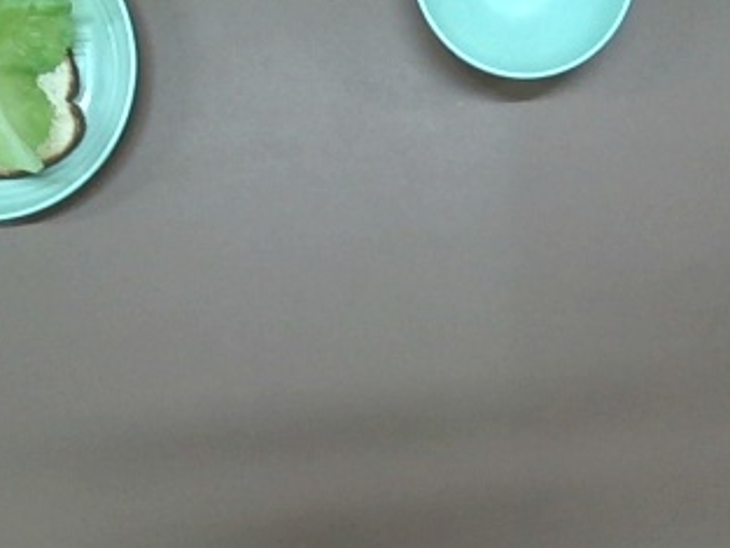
(1) How far does the point at (351,234) lie from the point of view of this shot?
Solution: It's about 0.602 metres away.
(2) what's the real distance the point at (227,178) to the point at (351,234)
Solution: Looks like 0.088 metres.
(3) Estimate how far from the lens the point at (560,108) is.
Solution: Approximately 0.597 metres.
